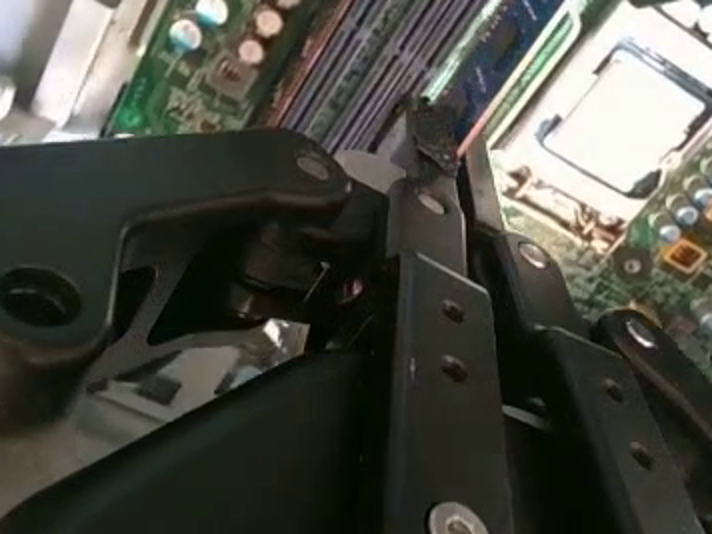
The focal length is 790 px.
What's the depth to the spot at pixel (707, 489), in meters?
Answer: Roughly 0.099 meters.
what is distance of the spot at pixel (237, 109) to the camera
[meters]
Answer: Roughly 0.214 meters.
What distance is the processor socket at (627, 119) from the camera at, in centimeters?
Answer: Roughly 20.5 centimeters.
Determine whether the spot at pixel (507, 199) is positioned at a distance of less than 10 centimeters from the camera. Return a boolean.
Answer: False
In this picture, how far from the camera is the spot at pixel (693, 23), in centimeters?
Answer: Roughly 19.0 centimeters.
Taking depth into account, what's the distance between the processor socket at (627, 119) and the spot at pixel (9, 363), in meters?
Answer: Roughly 0.178 meters.
